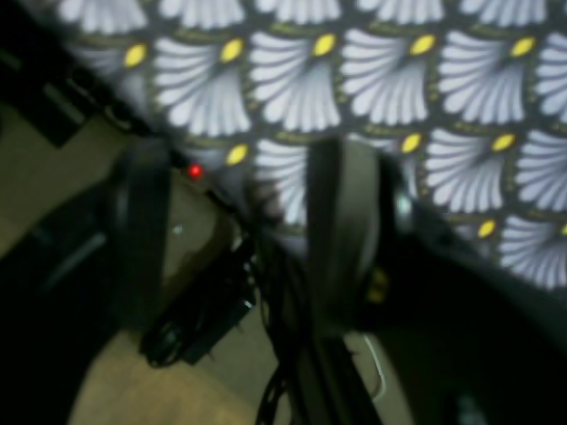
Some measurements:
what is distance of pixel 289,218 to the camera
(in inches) About 5.4in
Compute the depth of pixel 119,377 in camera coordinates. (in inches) About 38.8in
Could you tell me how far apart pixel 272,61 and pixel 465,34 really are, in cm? About 5.3cm
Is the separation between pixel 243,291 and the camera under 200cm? Yes
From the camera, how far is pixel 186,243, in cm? About 92.5cm
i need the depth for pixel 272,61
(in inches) About 4.9in
